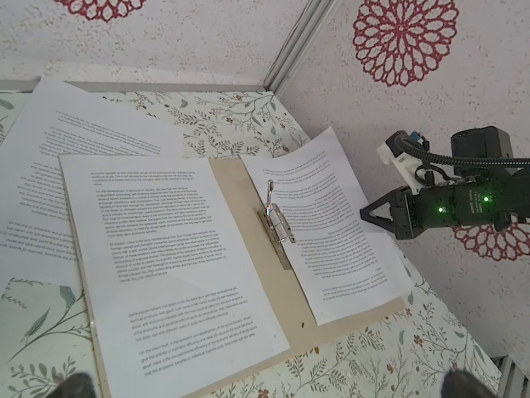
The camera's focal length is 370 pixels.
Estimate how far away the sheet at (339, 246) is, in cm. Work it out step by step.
Physical span ≈ 31.5 cm
Edge pixels: (295, 150), (368, 309)
Span in the image = sqrt((368 - 295)^2 + (309 - 150)^2) = 175 px
Distance from the camera = focal length * physical span / span in the image = 370 * 31.5 / 175 = 66.6 cm
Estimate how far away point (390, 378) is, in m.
0.514
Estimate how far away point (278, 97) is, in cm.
93.5
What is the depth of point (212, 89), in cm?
75.7
